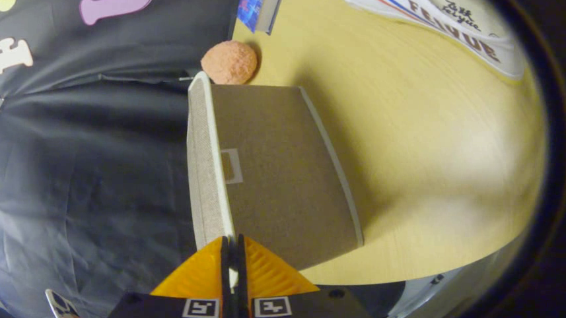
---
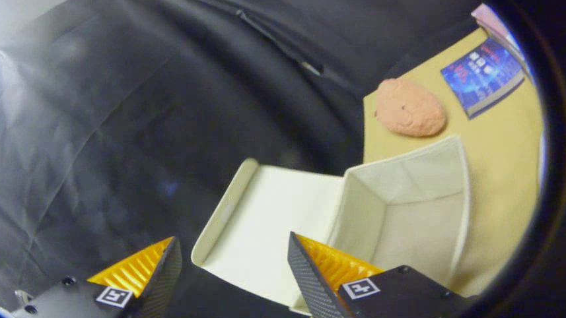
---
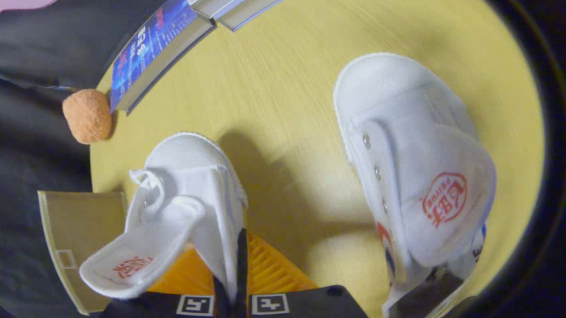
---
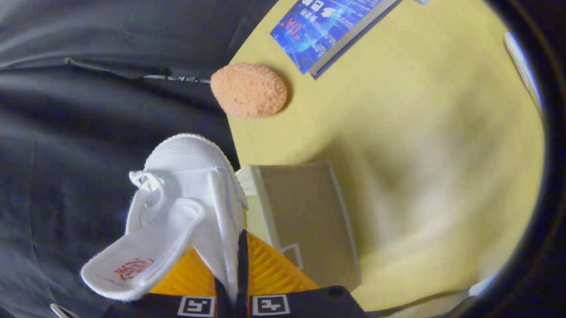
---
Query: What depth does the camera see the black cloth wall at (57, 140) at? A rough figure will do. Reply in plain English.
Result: Seen from the camera, the black cloth wall at (57, 140) lies at a depth of 34 centimeters.
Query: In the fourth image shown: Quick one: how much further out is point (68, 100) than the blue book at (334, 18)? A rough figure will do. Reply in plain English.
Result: The difference in camera distance, point (68, 100) minus the blue book at (334, 18), is 9 centimeters.
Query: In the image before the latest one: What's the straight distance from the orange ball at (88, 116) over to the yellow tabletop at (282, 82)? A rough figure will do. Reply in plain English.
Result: The orange ball at (88, 116) and the yellow tabletop at (282, 82) sit about 41 centimeters from each other.
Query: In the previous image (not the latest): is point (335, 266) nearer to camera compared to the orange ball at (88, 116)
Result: yes
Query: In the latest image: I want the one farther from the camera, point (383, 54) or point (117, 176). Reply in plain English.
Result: From the camera's viewpoint, the farther of point (383, 54) and point (117, 176) is point (117, 176).
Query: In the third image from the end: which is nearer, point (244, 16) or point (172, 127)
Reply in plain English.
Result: Between point (244, 16) and point (172, 127), the one more in the foreground is point (172, 127).
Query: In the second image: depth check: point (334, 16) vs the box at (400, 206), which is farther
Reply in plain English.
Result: Between point (334, 16) and the box at (400, 206), the one lying at greater depth is point (334, 16).
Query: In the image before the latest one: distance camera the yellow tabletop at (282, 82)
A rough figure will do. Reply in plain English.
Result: The z-distance from the camera to the yellow tabletop at (282, 82) is 20 centimeters.
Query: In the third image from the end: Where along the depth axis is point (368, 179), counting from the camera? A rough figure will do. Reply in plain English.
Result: The estimated depth of point (368, 179) from the camera is 33 centimeters.
